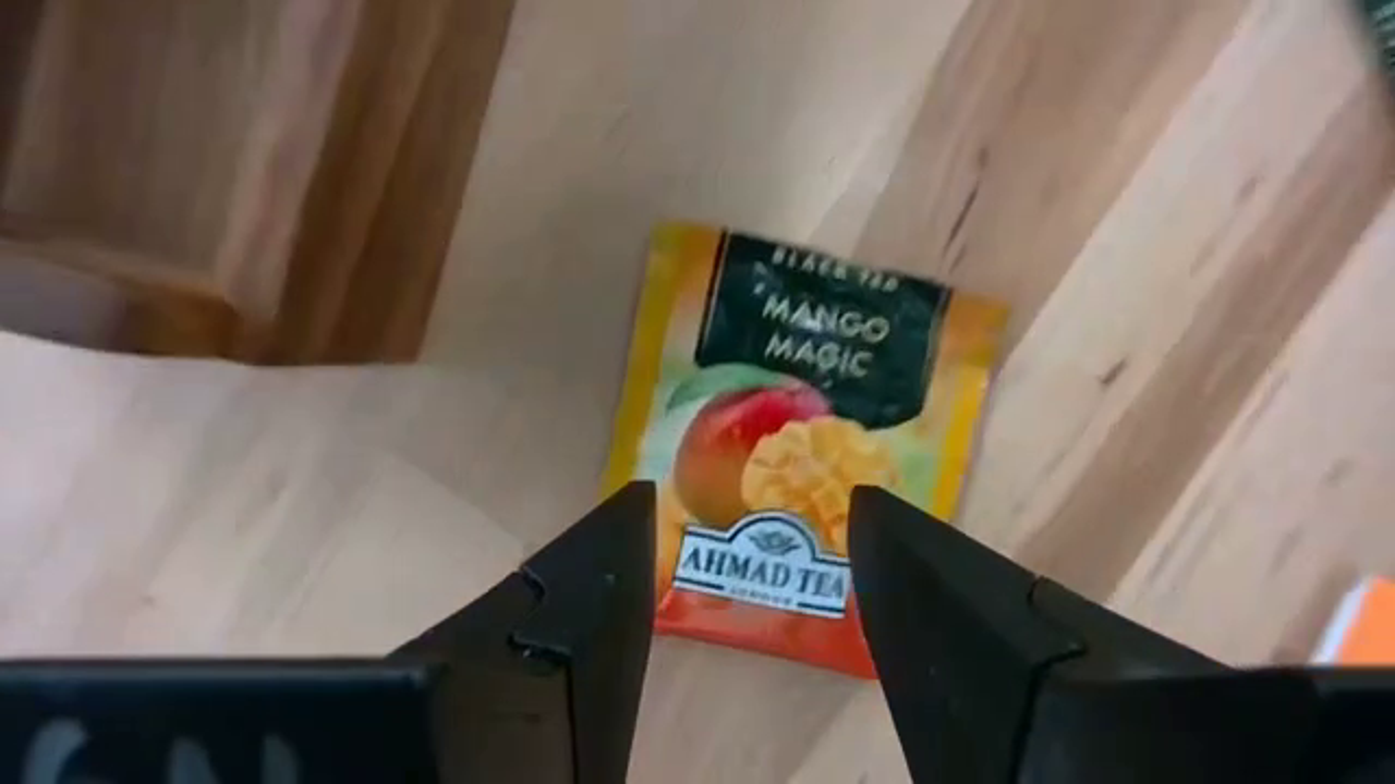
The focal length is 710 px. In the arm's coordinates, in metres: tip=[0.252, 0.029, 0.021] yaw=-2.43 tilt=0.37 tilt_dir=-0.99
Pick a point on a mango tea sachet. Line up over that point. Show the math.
Mango tea sachet: at (796, 436)
Going straight down, the gripper lands at: (753, 505)
Gap right in the picture ~ 0.008 m
Gap up in the picture ~ 0.013 m
Picture right, in the arm's axes = (cos(yaw), sin(yaw)) = (cos(-2.43), sin(-2.43)) = (-0.757, -0.653)
Picture up, in the arm's axes = (-sin(yaw), cos(yaw)) = (0.653, -0.757)
Move = gap right * picture right + gap up * picture up = 0.008 * (-0.757, -0.653) + 0.013 * (0.653, -0.757) = (0.002, -0.015) m
New position = tip + move = (0.252, 0.029) + (0.002, -0.015) = (0.254, 0.014) m
Length of the move = sqrt(0.002**2 + (-0.015)**2) = 0.015 m
Lined up already (within 0.02 m)? 0.015 < 0.02, so yes
